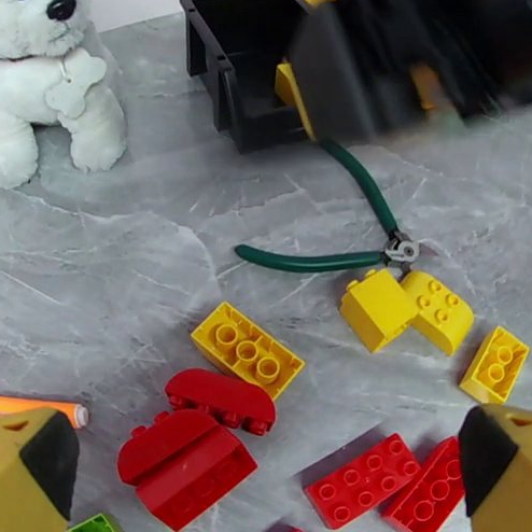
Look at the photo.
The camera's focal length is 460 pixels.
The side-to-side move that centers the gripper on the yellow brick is 1.5 cm to the left.
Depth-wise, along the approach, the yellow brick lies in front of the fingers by 14.2 cm.
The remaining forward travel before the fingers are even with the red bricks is 7.0 cm.
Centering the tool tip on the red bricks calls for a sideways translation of 4.8 cm to the left.
